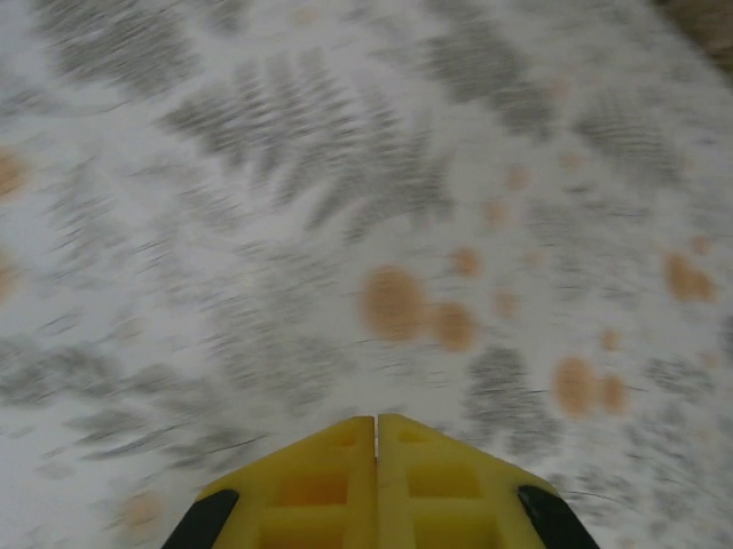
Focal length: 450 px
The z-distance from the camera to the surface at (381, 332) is 23 centimetres.
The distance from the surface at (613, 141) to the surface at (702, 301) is 17 centimetres.
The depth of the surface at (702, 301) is 40 centimetres.
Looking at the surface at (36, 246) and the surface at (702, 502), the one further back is the surface at (702, 502).
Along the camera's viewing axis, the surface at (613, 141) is 37 centimetres out.
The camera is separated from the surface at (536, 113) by 32 centimetres.
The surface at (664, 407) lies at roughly 34 centimetres from the camera.
